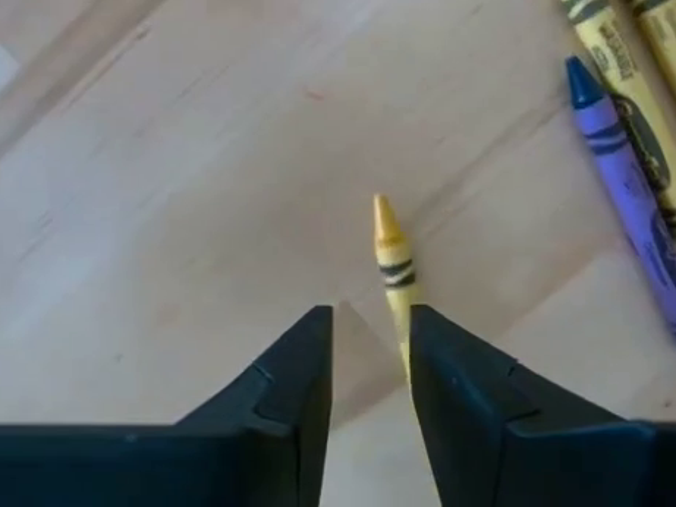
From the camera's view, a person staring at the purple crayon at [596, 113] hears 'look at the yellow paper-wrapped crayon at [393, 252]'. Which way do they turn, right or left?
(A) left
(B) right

(A) left

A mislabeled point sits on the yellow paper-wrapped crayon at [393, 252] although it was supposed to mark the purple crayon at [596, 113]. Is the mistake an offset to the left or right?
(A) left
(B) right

(A) left

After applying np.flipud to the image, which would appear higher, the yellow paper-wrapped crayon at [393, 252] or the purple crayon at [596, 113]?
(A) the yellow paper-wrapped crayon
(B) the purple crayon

(A) the yellow paper-wrapped crayon

